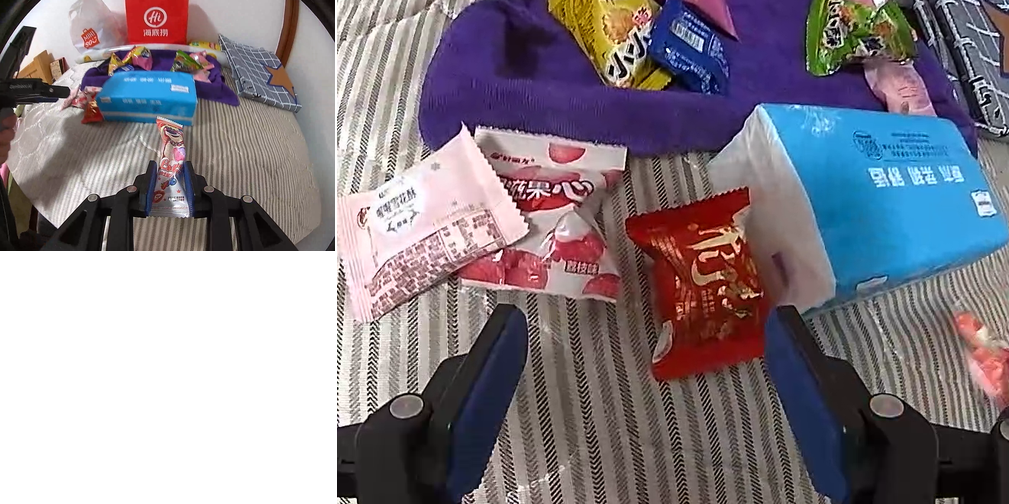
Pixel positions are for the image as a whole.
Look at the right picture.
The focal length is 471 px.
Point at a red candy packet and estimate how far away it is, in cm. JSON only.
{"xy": [704, 275], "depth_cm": 17.6}
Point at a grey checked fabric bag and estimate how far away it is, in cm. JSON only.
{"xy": [975, 23], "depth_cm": 41.1}
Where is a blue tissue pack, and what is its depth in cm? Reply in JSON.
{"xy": [883, 191], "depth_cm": 18.1}
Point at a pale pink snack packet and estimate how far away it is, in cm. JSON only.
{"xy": [425, 229], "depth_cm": 17.4}
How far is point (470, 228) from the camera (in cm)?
17.0
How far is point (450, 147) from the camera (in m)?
0.178
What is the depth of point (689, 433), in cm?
16.7
